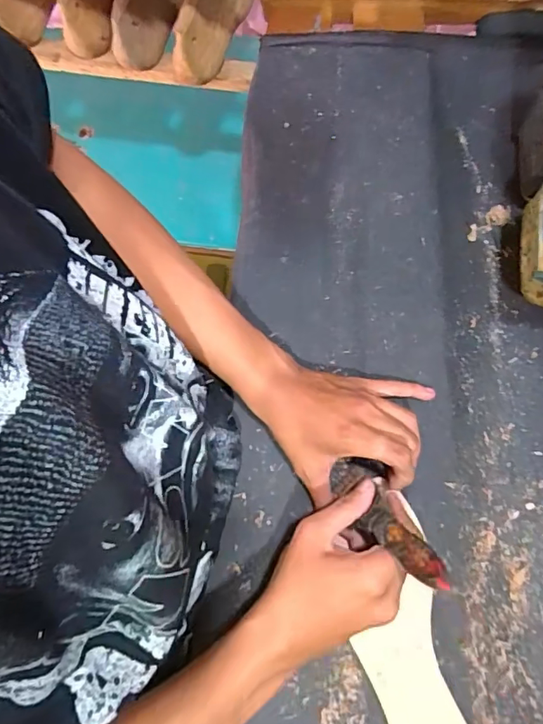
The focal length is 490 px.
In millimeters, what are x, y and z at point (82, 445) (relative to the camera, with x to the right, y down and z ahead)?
(-81, 34, 236)

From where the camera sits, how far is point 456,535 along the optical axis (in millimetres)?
451

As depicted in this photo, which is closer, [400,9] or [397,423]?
[397,423]

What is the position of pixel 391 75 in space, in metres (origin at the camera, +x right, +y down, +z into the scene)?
(0.144, -0.344, 0.533)

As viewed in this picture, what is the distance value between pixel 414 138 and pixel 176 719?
55.2 centimetres

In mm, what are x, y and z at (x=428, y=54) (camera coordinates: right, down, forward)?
(191, -375, 533)

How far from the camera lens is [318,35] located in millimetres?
552

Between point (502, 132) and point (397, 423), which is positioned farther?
point (502, 132)

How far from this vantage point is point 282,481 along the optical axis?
46.9 centimetres

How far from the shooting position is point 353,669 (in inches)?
17.46

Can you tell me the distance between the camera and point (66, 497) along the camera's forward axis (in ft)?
0.826

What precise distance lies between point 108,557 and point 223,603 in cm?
20.1

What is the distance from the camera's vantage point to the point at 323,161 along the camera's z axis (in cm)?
52.8

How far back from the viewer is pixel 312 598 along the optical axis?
1.222 feet

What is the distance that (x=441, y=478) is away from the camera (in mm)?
455

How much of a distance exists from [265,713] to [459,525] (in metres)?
0.215

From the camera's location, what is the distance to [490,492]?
47.0cm

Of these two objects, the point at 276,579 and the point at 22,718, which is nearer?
the point at 22,718

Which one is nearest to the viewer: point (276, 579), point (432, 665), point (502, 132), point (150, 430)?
point (150, 430)

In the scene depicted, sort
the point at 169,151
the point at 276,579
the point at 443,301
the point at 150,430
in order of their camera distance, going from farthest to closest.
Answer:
1. the point at 169,151
2. the point at 443,301
3. the point at 276,579
4. the point at 150,430

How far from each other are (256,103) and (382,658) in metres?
0.562

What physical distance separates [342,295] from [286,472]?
7.05 inches

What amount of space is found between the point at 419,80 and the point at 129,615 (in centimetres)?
58.3
